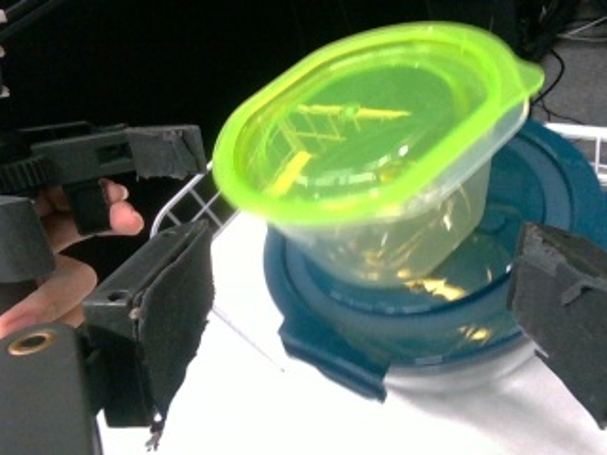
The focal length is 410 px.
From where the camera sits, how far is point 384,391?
142mm

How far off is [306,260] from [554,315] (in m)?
0.12

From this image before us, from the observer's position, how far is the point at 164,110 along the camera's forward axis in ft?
3.76

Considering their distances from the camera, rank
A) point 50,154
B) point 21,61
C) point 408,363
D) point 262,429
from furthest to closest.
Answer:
point 21,61 → point 262,429 → point 50,154 → point 408,363

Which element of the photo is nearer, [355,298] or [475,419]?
[355,298]

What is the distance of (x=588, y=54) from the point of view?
1672mm

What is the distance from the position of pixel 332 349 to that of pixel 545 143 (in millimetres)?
132

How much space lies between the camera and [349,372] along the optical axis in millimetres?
147

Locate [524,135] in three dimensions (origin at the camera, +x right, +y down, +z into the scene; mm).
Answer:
(103, -43, 188)

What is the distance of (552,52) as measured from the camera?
5.741 feet

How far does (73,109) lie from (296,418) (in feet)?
2.94

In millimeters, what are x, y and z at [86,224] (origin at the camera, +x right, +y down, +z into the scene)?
(-111, -1, 214)

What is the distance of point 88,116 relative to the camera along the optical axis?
1.00 m

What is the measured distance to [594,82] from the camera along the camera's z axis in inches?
61.09

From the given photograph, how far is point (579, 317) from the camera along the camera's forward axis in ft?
0.23

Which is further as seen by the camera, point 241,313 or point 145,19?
point 145,19

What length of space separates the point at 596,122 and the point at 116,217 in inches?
66.97

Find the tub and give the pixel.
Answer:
(374, 162)
